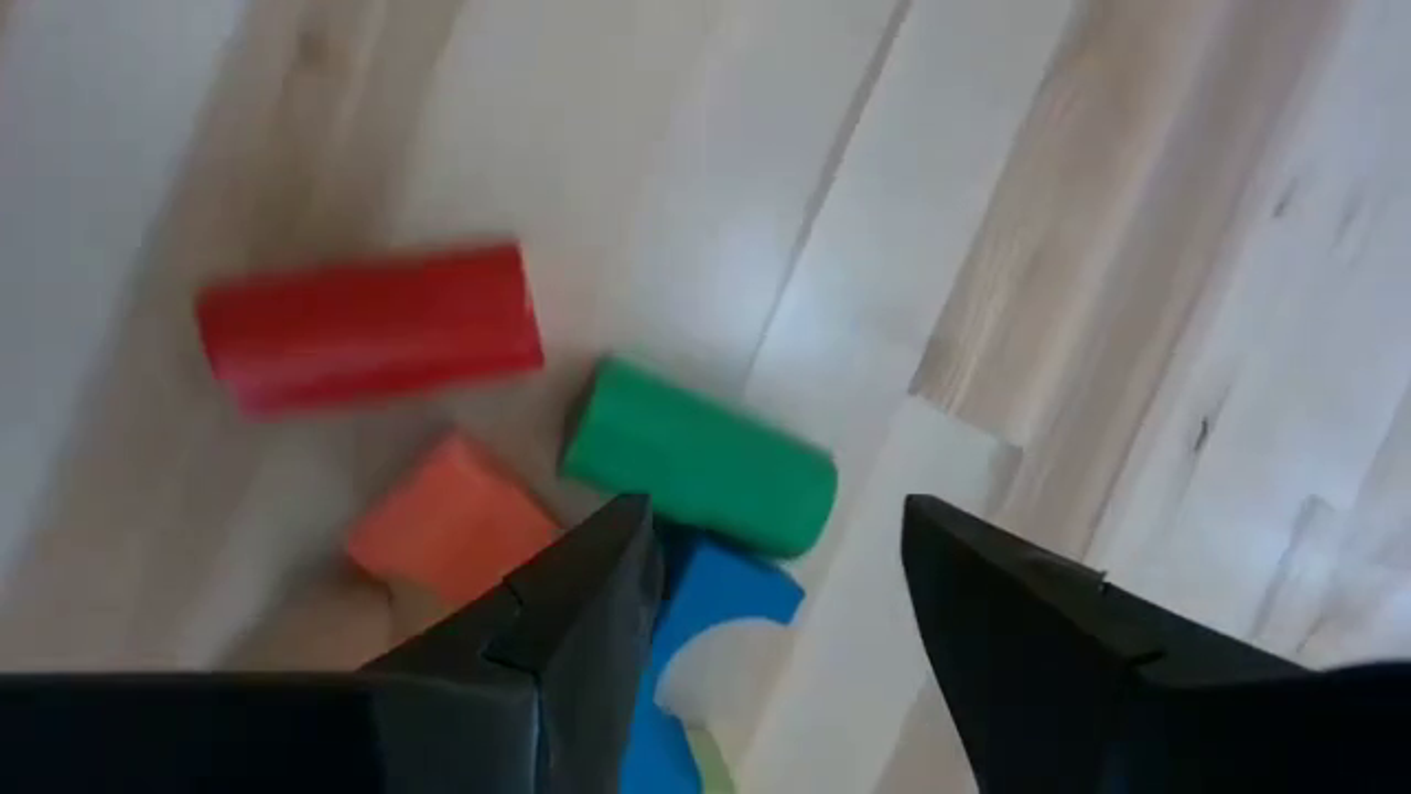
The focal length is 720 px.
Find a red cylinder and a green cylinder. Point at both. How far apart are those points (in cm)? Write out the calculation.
Red cylinder: pixel (349, 331), depth ≈ 13.8 cm
Green cylinder: pixel (737, 481), depth ≈ 16.0 cm
Gap in the image plane ≈ 8.2 cm
Depth gap = 16.0 - 13.8 = 2.2 cm
Distance = √(gap in the image plane² + depth gap²) = √(8.2² + 2.2²) = 8.5 cm
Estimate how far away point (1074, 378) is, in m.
0.21
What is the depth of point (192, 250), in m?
0.15
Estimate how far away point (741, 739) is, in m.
0.20
